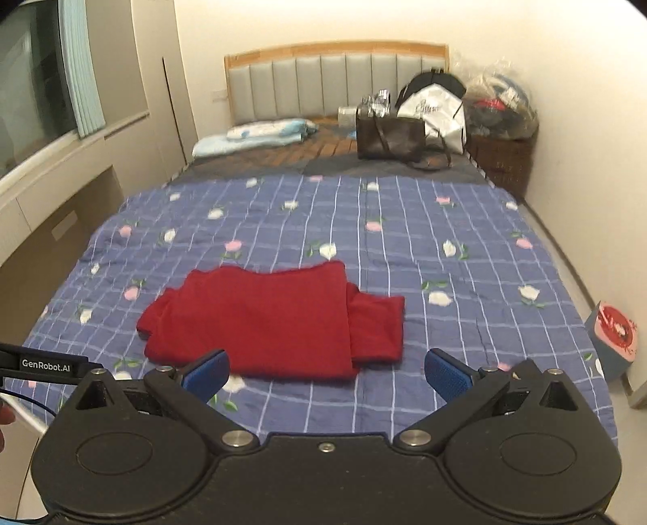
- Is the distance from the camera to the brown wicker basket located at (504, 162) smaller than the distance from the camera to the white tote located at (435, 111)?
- no
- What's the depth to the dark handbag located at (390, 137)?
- about 1194 millimeters
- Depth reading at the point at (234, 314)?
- about 581 millimeters
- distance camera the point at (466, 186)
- about 959 millimeters
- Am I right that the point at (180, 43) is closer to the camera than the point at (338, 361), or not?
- no
